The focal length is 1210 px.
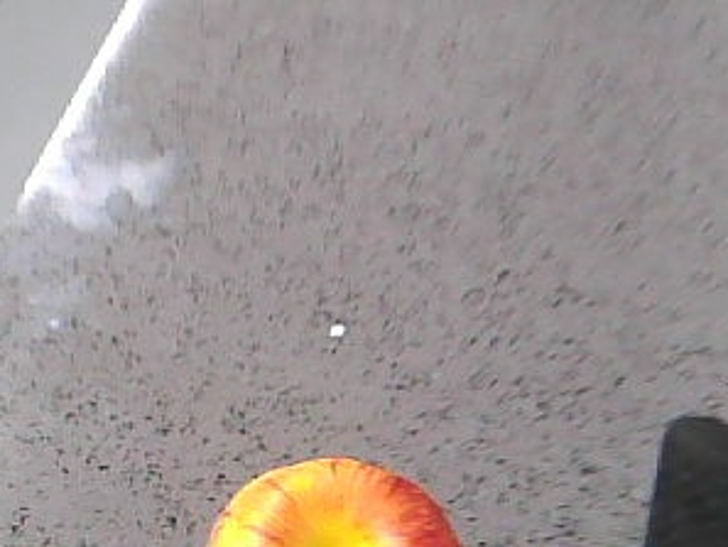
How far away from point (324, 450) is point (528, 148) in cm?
16.5

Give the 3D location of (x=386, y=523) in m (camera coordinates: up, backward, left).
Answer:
(-0.063, -0.314, -0.005)

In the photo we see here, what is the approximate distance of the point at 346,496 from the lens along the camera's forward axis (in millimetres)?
318

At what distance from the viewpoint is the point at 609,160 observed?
495 millimetres

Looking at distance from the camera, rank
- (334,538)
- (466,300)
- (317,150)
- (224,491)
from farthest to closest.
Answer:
(317,150)
(466,300)
(224,491)
(334,538)

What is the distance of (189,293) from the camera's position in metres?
0.43

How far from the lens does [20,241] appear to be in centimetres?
43.5

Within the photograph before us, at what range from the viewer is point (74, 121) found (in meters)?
0.48

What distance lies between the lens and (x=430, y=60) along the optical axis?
522 millimetres

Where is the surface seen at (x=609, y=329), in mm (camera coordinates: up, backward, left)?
(-19, -442, -85)

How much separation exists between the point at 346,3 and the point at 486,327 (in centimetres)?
18.1

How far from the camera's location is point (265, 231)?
0.45 meters

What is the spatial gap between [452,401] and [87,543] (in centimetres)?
12.9

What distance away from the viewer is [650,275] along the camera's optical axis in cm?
46.1

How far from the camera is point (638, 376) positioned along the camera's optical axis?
1.415ft

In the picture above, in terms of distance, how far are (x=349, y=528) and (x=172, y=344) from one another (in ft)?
0.41

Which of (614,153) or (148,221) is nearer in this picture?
(148,221)

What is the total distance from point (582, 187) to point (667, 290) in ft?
0.18

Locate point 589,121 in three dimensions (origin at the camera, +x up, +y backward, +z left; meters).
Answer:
(0.063, -0.508, -0.092)

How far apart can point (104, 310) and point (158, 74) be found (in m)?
0.12

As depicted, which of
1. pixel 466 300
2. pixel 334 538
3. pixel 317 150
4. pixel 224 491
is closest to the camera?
pixel 334 538

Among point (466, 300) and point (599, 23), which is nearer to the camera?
point (466, 300)

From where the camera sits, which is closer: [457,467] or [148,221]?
[457,467]
